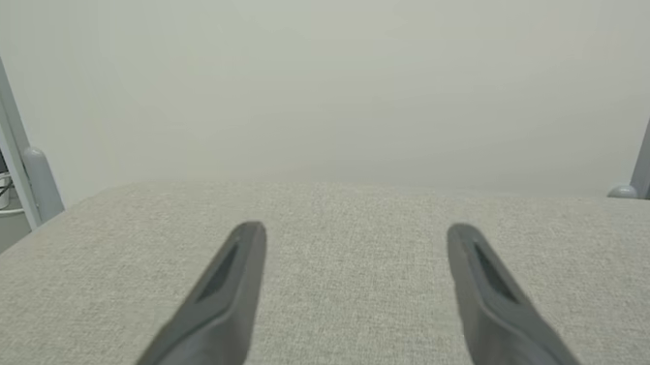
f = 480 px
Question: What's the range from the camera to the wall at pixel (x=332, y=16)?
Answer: Around 64.2 centimeters

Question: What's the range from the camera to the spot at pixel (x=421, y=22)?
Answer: Around 61.7 centimeters

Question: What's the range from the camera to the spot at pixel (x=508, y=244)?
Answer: Around 31.8 centimeters

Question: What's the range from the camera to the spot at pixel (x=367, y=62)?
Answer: Around 65.8 centimeters

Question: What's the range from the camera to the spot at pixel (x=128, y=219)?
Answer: Around 40.2 centimeters

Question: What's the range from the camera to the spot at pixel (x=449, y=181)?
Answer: Around 70.2 centimeters

